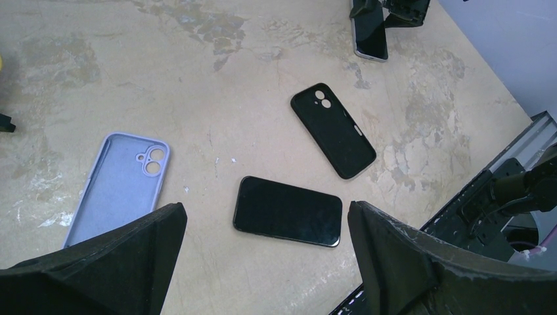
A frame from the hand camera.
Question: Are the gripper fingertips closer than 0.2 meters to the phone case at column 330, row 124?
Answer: No.

